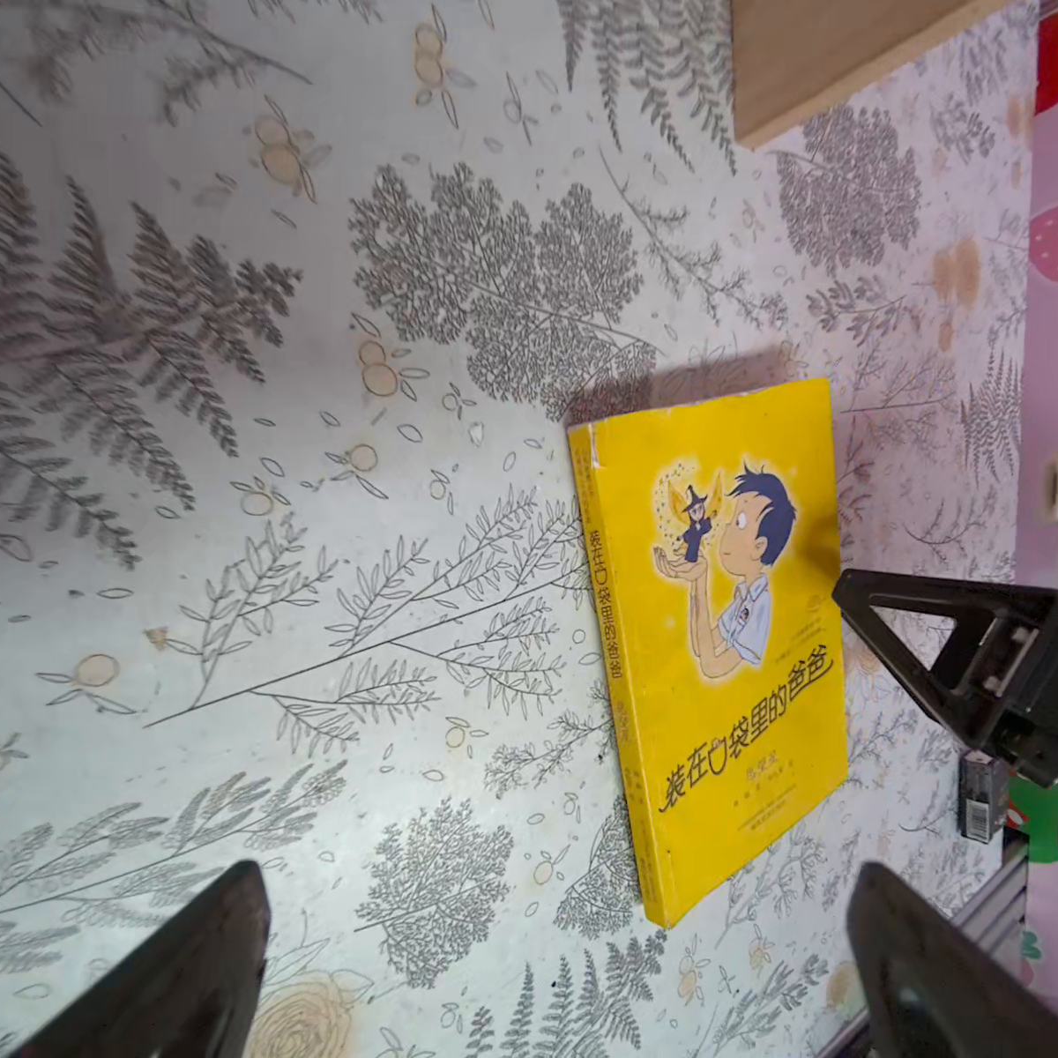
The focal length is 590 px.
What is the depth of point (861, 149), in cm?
33.7
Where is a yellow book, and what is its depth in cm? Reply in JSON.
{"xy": [706, 482], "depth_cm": 25.6}
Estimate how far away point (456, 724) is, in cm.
21.2
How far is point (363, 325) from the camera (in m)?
0.184
